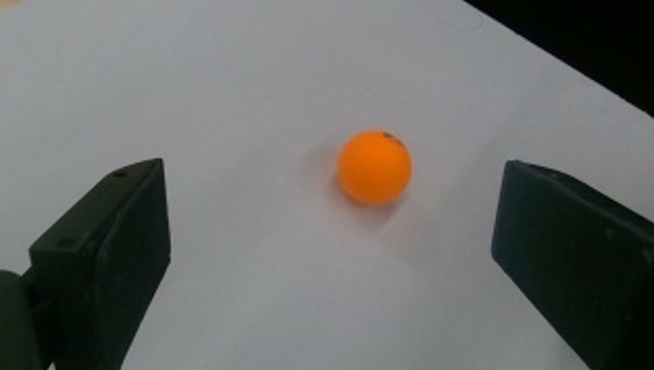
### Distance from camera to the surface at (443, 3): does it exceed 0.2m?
Yes

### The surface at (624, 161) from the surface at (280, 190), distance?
0.257m

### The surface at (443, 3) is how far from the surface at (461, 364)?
Roughly 0.299m.

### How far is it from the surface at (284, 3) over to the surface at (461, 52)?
The distance is about 0.144m.

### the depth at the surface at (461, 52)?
0.361m or so.

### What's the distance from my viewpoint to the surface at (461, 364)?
It's about 0.223m away.

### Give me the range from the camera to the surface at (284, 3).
It's 0.338m away.

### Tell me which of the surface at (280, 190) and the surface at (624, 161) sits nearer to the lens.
Going with the surface at (280, 190).

